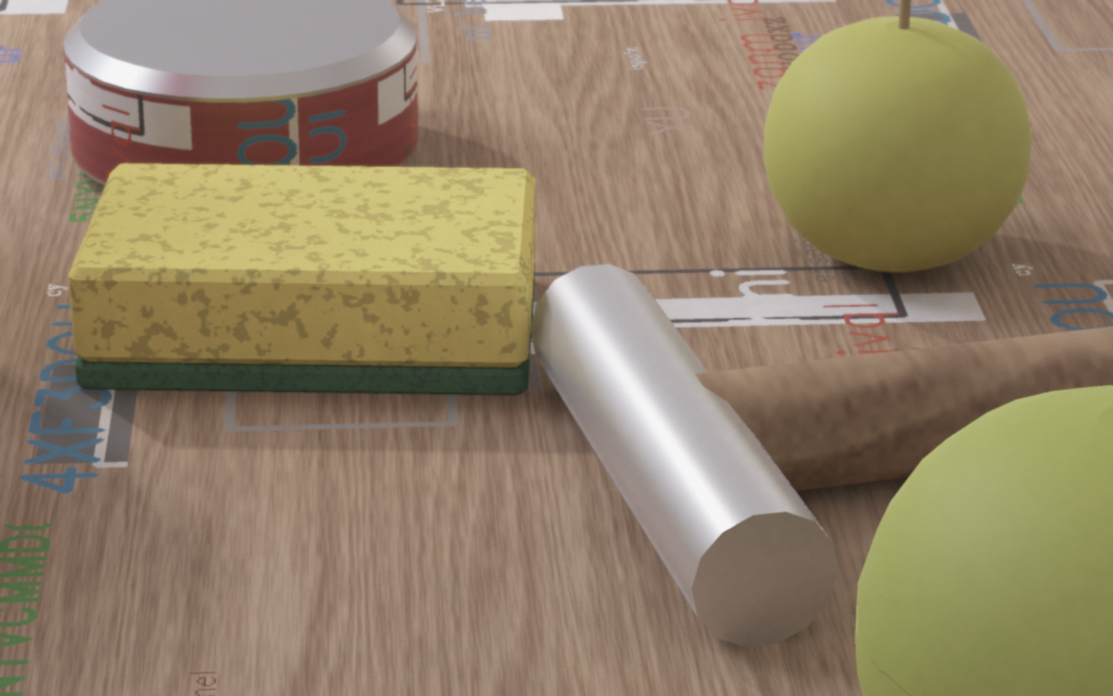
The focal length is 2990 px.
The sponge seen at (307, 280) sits 60.5 centimeters from the camera.
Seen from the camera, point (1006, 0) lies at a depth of 84.9 centimeters.
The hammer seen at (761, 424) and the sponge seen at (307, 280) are 10.4 centimeters apart.
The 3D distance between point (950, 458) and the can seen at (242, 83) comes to 28.1 centimeters.
